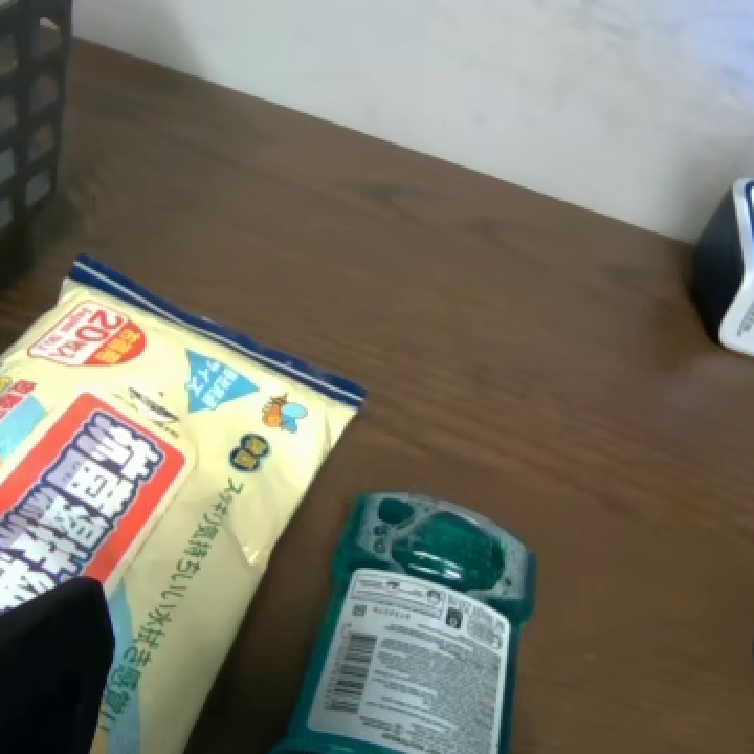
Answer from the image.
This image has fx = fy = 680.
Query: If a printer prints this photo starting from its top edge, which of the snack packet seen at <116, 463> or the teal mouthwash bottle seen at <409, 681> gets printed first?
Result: The snack packet
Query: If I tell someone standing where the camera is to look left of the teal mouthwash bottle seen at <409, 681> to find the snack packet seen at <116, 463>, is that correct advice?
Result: Yes
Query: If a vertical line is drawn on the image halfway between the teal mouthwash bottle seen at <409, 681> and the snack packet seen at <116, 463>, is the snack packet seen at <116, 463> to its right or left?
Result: Left
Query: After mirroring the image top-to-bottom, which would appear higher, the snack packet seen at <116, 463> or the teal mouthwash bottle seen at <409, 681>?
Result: The teal mouthwash bottle
